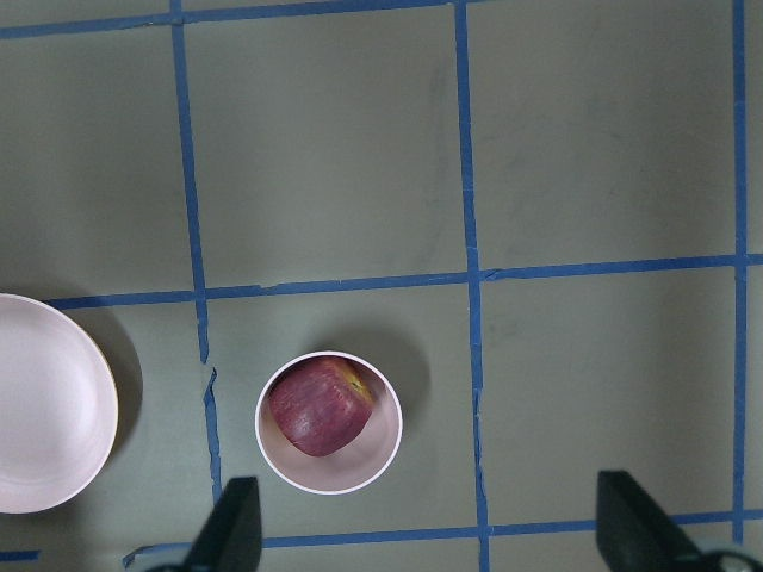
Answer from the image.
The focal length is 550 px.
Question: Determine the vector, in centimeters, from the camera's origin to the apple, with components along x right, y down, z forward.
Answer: (-5.0, 9.5, 46.1)

